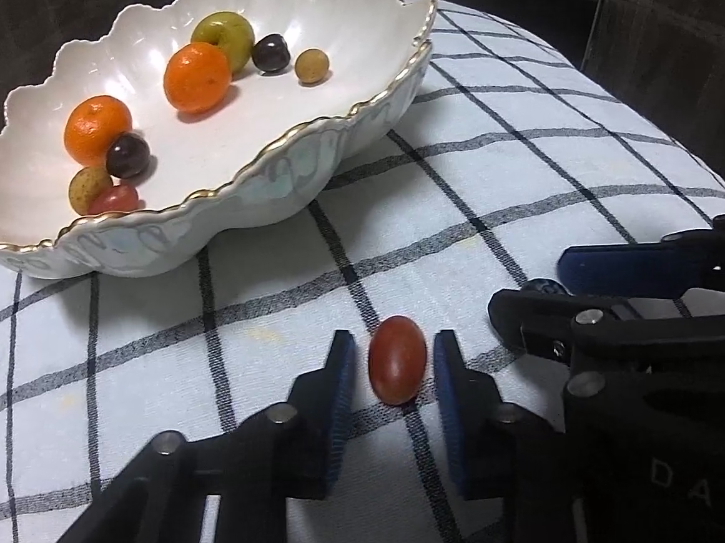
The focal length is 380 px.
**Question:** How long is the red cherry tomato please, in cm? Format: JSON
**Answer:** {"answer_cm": 2.9}

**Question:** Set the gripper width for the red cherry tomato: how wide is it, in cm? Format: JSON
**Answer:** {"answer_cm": 1.8}

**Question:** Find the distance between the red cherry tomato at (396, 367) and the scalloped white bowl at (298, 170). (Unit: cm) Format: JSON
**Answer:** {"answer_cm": 6.5}

